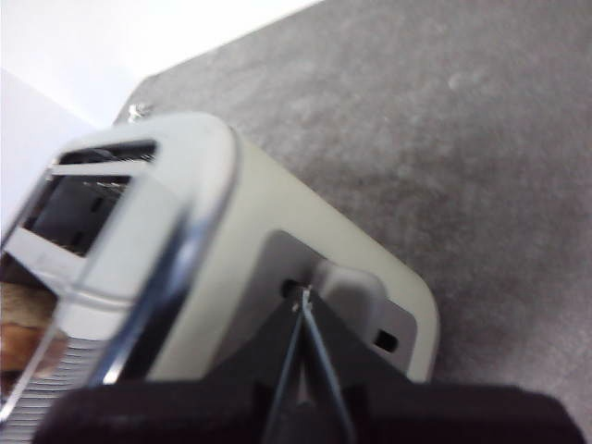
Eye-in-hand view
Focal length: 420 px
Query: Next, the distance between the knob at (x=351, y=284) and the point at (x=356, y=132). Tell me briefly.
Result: The distance of the knob at (x=351, y=284) from the point at (x=356, y=132) is about 26.9 cm.
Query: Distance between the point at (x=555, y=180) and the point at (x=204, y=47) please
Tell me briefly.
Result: distance from the point at (x=555, y=180) to the point at (x=204, y=47) is roughly 68.7 cm
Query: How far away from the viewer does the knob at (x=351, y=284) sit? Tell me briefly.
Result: From the viewpoint of this photo, the knob at (x=351, y=284) is 14.0 cm away.
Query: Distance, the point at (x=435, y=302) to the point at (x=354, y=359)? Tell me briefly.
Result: A string stretched from the point at (x=435, y=302) to the point at (x=354, y=359) would measure 16.1 cm.
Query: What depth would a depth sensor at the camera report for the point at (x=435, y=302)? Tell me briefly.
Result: The point at (x=435, y=302) lies at roughly 23.5 cm from the camera.
